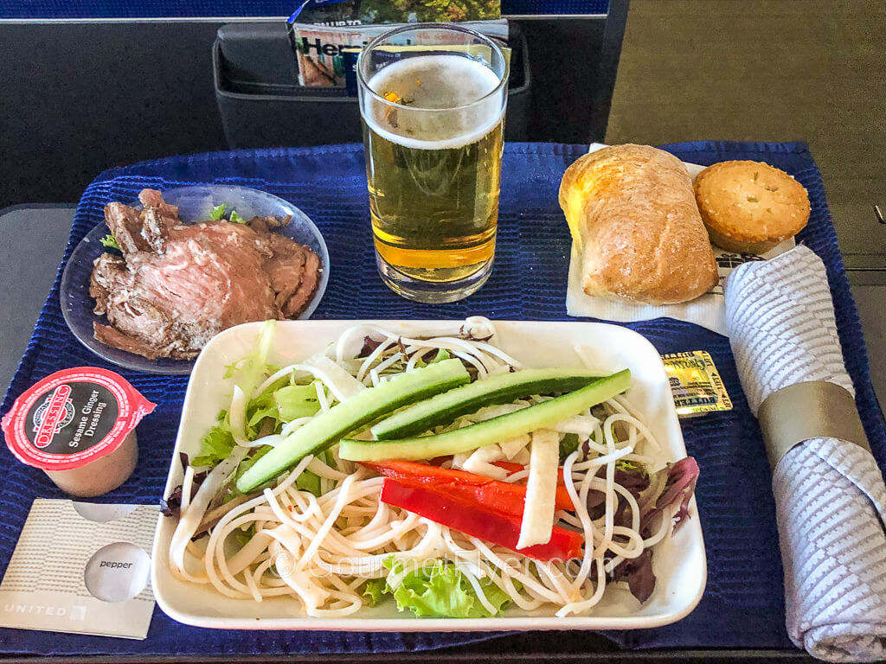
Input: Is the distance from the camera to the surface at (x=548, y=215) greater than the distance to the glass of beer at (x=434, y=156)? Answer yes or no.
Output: yes
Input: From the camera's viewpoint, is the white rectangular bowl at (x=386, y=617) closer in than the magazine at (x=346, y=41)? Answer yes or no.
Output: yes
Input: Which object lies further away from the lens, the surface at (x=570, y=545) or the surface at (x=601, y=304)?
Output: surface at (x=601, y=304)
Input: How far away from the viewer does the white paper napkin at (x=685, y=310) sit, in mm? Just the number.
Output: 558
